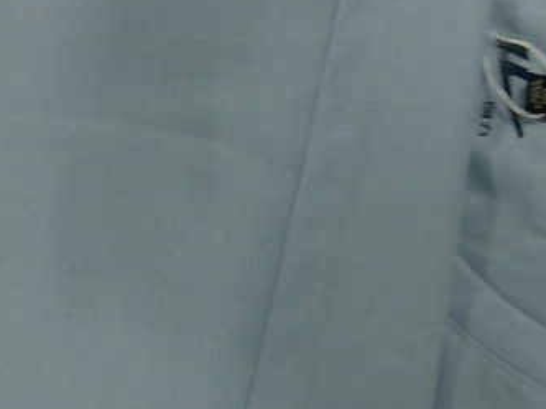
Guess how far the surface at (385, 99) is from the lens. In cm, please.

Maybe 26 centimeters.

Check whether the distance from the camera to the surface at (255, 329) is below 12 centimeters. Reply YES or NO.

NO

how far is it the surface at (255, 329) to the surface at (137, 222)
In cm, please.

The distance is about 6 centimeters.

